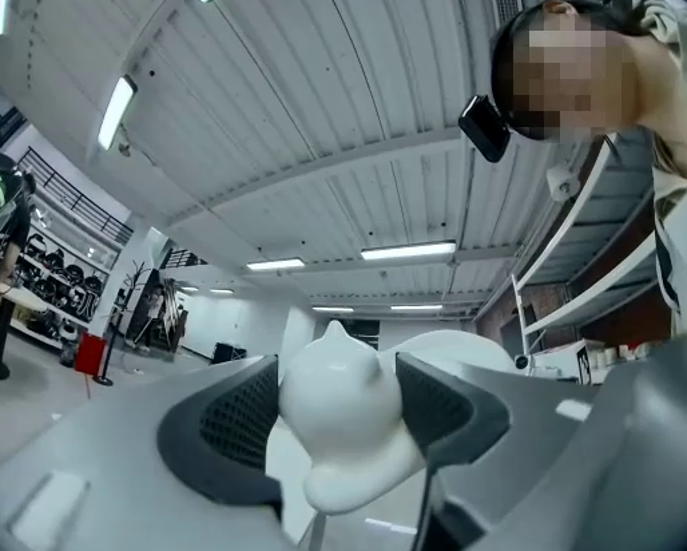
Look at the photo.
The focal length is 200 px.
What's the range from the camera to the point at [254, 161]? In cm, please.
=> 192.4 cm
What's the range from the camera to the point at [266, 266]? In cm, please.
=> 332.6 cm
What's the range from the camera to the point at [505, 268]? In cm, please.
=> 330.9 cm
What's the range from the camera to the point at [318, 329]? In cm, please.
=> 611.5 cm
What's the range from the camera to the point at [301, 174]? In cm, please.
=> 184.4 cm
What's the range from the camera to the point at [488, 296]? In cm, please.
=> 432.0 cm
